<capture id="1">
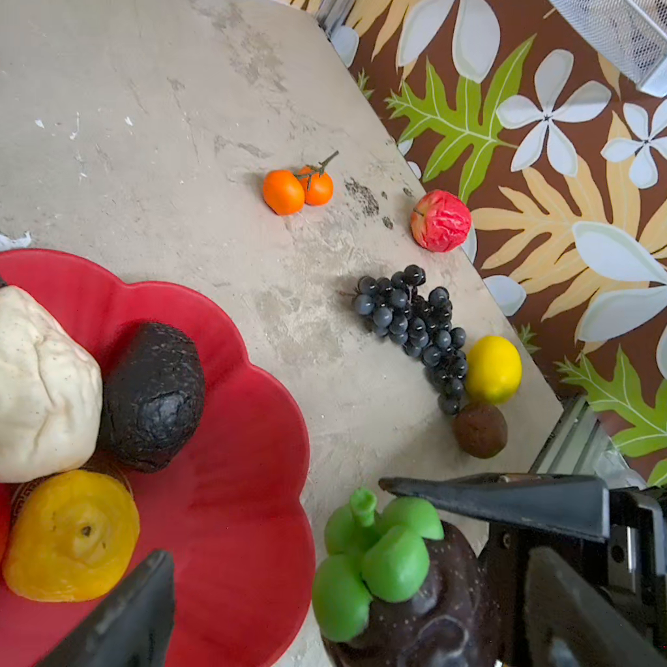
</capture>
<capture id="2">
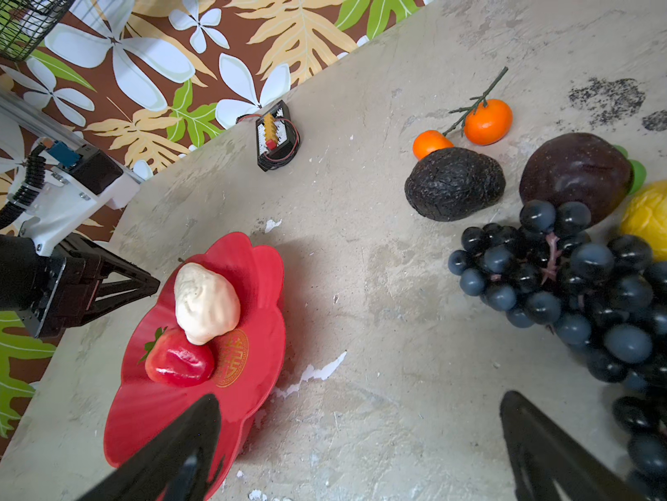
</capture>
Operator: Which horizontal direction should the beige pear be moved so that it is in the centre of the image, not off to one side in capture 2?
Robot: Right
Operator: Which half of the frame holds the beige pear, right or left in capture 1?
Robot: Left
